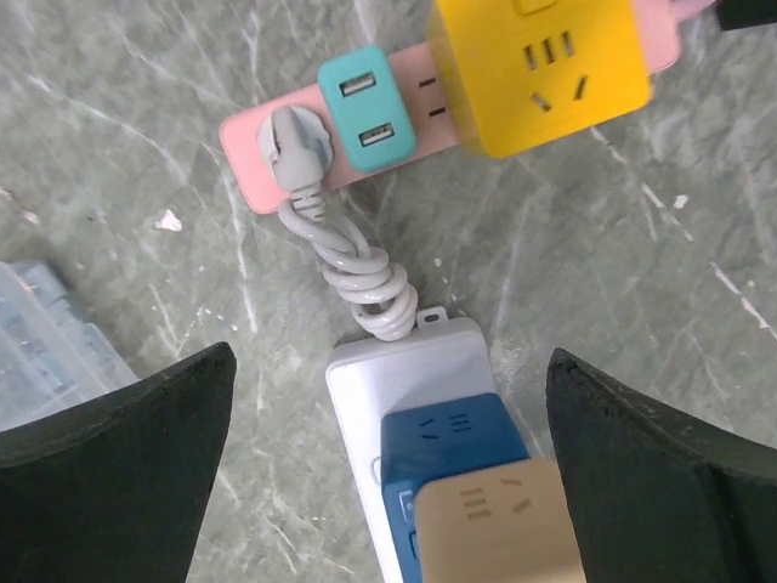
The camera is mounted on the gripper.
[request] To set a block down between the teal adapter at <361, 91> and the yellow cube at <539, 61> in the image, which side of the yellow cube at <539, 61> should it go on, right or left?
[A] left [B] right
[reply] A
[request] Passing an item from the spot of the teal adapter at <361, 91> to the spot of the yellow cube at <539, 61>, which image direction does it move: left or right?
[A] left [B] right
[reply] B
